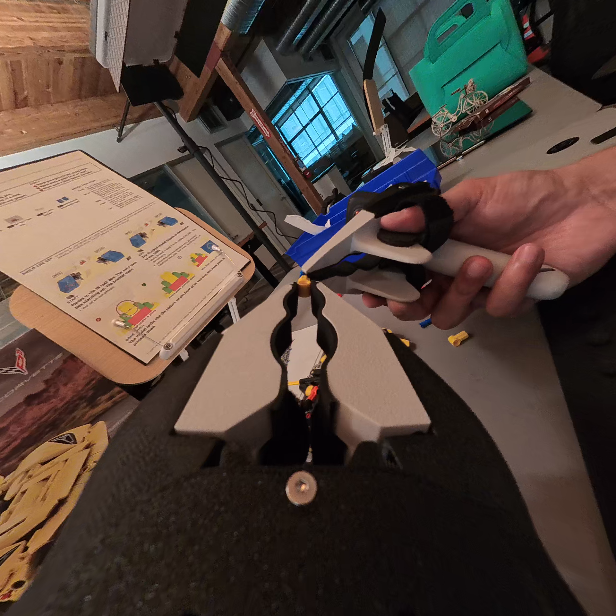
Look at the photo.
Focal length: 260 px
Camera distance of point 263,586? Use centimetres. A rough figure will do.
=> Around 4 centimetres.
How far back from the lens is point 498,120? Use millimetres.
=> Approximately 675 millimetres.
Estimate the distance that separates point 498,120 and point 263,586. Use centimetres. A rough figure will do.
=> approx 97 centimetres
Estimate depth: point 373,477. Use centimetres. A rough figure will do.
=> 5 centimetres or so.
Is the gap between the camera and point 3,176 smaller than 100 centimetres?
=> yes
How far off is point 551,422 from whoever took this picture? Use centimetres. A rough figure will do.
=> Its depth is about 16 centimetres.
